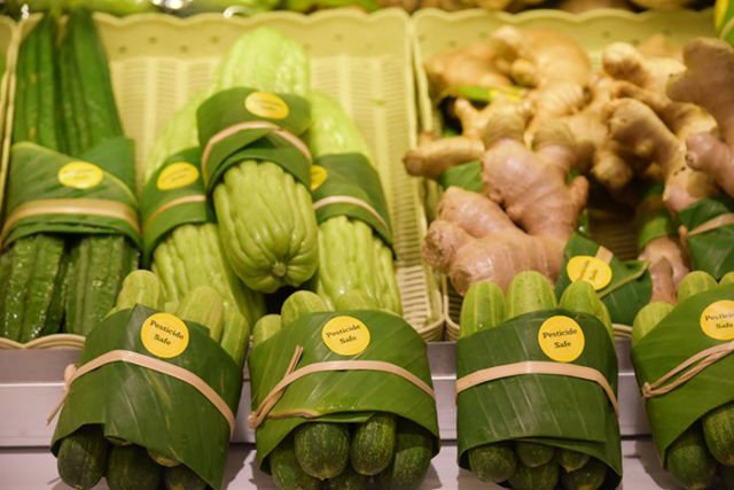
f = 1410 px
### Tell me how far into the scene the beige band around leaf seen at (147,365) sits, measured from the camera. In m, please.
0.928 metres

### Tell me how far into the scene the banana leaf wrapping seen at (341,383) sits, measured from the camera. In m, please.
0.927 metres

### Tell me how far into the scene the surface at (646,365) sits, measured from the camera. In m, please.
0.981 metres

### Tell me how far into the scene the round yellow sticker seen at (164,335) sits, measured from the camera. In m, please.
0.944 metres

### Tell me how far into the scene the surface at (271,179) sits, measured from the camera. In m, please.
1.173 metres

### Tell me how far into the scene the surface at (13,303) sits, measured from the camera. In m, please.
1.132 metres

